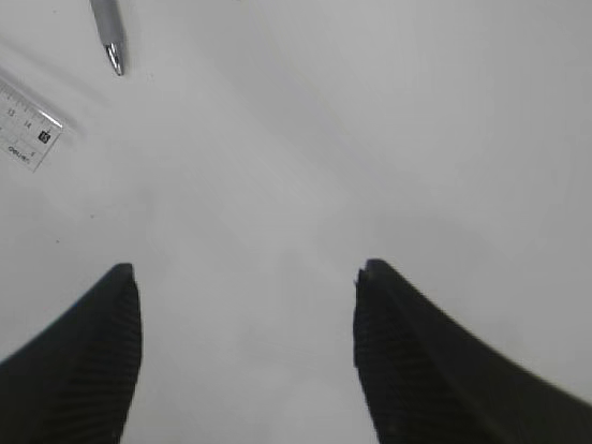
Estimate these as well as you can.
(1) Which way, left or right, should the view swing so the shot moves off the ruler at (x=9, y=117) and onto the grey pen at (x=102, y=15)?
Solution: Right.
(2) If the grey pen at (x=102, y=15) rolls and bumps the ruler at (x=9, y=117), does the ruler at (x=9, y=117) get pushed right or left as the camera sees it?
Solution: Left.
